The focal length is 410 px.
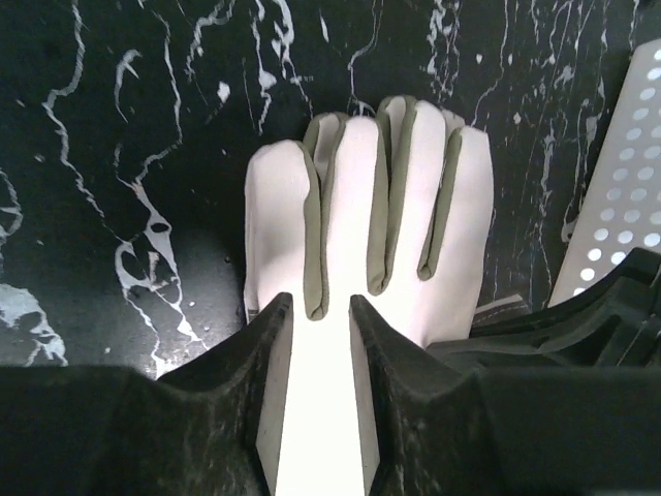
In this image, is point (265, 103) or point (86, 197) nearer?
point (86, 197)

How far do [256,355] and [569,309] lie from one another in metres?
0.161

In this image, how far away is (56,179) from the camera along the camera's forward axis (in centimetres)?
15.6

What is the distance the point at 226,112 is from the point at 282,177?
0.042 meters

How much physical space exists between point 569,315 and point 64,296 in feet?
0.711

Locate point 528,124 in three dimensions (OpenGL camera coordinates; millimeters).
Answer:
(136, 84, -265)

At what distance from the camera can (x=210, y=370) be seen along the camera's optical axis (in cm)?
7.8

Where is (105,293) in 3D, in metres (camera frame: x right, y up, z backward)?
(-0.092, -0.018, -0.170)

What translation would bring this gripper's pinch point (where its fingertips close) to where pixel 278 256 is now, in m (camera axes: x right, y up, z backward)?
(-0.019, 0.016, -0.030)

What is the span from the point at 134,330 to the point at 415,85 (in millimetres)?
189

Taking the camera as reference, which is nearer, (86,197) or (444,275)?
(86,197)

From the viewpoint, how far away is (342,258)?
7.59 inches

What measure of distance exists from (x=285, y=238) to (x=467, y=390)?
14.6 cm

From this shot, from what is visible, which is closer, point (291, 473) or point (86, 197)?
point (86, 197)

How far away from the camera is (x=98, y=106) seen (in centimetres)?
15.8

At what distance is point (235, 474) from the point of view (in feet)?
0.222

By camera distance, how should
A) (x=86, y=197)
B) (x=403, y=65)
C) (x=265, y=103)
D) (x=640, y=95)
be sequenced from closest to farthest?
(x=86, y=197) → (x=265, y=103) → (x=403, y=65) → (x=640, y=95)

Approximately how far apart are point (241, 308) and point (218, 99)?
0.097 meters

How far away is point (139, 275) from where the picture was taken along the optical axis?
175 mm

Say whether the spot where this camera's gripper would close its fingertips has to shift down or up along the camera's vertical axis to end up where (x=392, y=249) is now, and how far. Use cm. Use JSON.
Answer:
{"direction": "up", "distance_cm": 2.0}

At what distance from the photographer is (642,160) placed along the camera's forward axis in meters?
0.274

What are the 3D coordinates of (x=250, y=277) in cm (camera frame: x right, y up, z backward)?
(-3.3, -1.2, -18.4)

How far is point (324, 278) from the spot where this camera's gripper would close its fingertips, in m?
0.043

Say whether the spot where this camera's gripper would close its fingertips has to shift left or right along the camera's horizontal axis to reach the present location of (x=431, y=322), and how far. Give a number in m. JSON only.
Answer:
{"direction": "right", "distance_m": 0.062}

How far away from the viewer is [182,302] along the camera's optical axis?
185mm

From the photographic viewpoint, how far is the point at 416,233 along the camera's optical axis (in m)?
0.203

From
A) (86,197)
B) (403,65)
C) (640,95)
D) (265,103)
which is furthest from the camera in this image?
(640,95)
